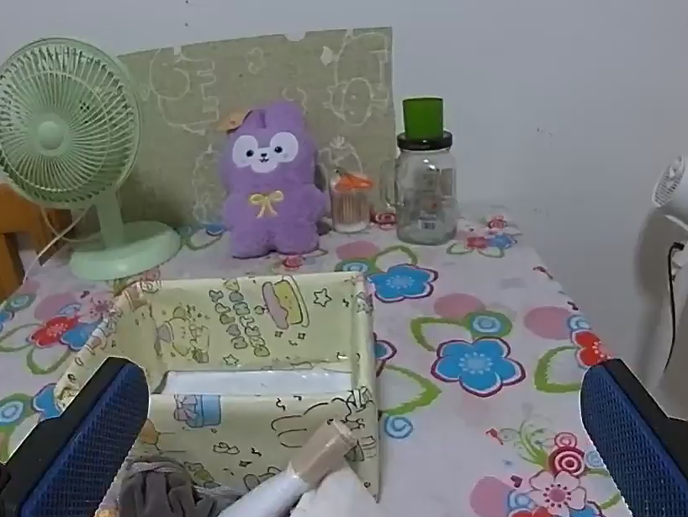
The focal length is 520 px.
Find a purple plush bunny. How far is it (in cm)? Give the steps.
Position in the image: (273, 205)
Opposite edges: (222, 183), (313, 175)
Size in pixels = √((313 − 222)² + (183 − 175)²) = 91 px
Real size ≈ 12.5 cm
Depth = focal length × real size ÷ size in pixels = 520 × 12.5 ÷ 91 = 71.4 cm
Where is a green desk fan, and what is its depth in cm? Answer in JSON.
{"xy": [63, 106], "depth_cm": 51.2}
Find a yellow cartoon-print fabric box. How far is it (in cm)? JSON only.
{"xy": [306, 327], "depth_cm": 40.3}
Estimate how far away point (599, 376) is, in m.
0.10
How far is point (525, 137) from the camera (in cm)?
77.4
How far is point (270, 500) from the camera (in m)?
0.23
